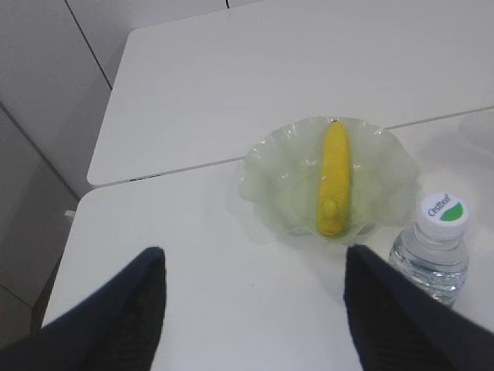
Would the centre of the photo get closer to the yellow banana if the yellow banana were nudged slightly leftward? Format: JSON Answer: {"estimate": "yes"}
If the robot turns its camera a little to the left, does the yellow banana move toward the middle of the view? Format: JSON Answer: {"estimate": "no"}
